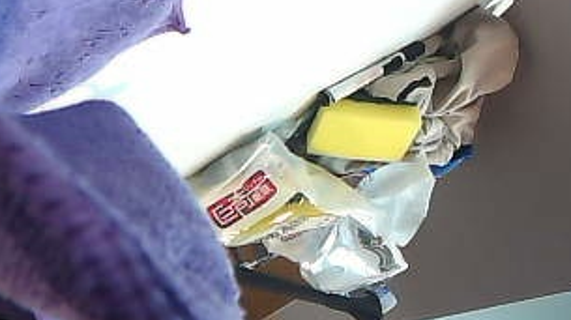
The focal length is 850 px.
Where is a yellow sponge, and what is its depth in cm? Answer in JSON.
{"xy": [351, 130], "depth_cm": 86.2}
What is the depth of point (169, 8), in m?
0.347
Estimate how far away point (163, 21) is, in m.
0.359
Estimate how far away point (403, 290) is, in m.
1.478
